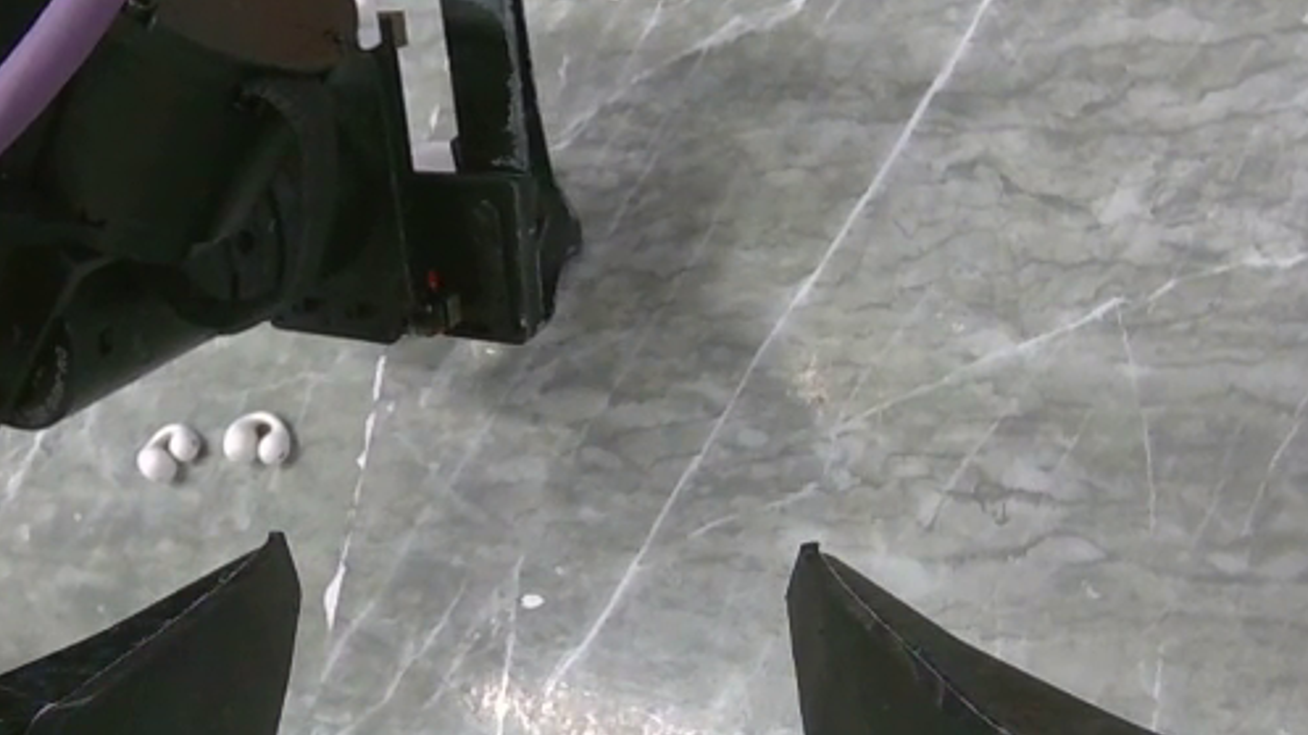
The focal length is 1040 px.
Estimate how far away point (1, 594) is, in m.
0.487
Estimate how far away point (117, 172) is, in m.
0.180
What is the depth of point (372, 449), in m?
0.409
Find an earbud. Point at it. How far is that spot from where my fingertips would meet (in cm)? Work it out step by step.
Where the fingertips would meet: at (537, 573), depth: about 14.9 cm
Earbud: at (172, 449), depth: about 44.0 cm
Forward = object depth - fingertip depth = 44.0 - 14.9 = 29.1 cm
Right of the fingertips: about -16.6 cm
Down from the fingertips: about -1.7 cm
Distance = sqrt(forward^2 + right^2 + down^2) = sqrt(29.1^2 + (-16.6)^2 + (-1.7)^2) = 33.5 cm
